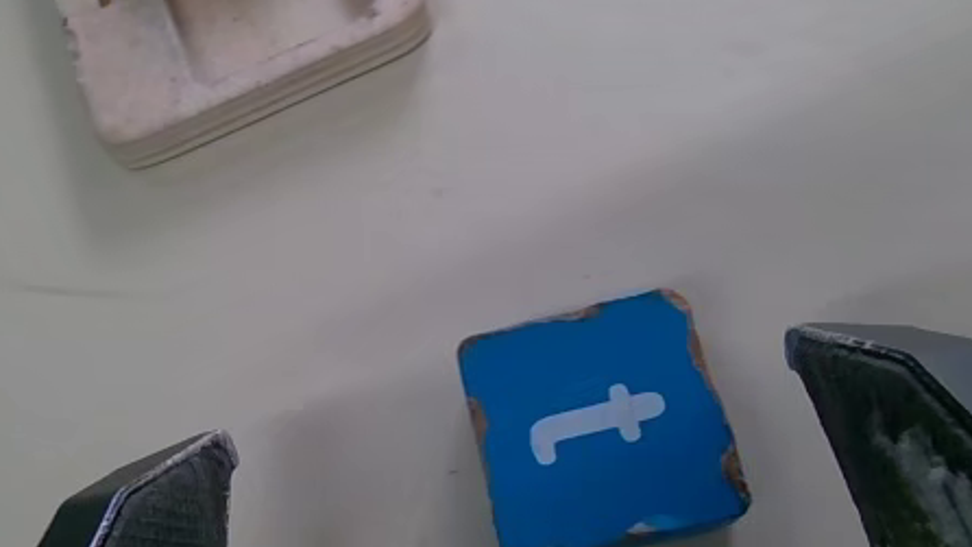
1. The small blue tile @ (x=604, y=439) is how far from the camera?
about 10.1 cm
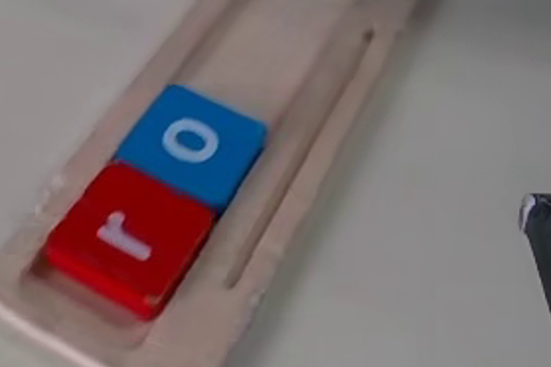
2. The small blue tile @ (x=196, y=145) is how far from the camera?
about 20.1 cm
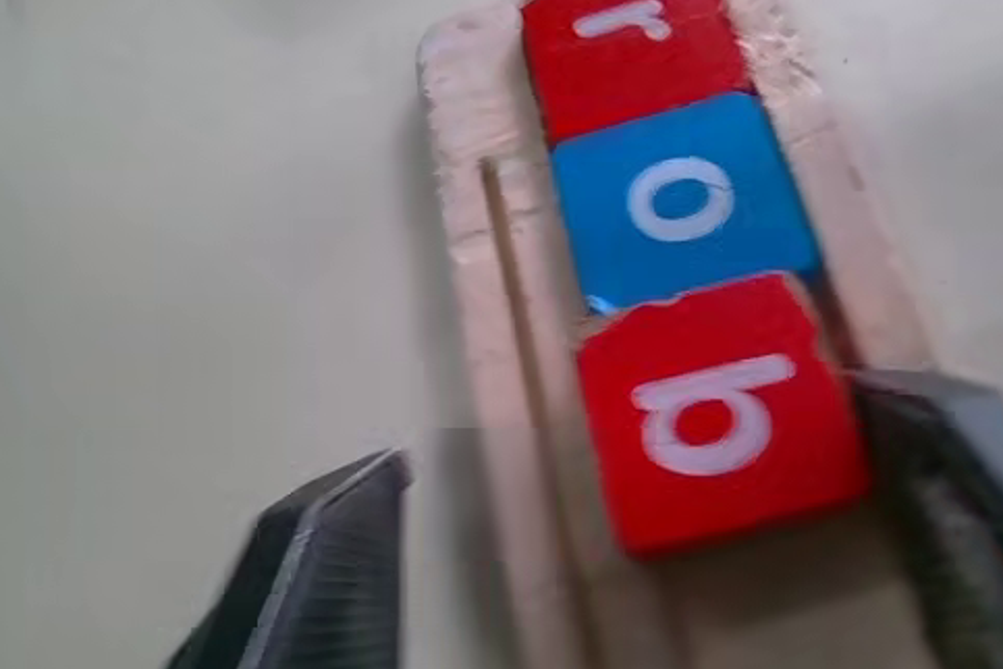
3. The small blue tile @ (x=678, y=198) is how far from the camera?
about 11.4 cm
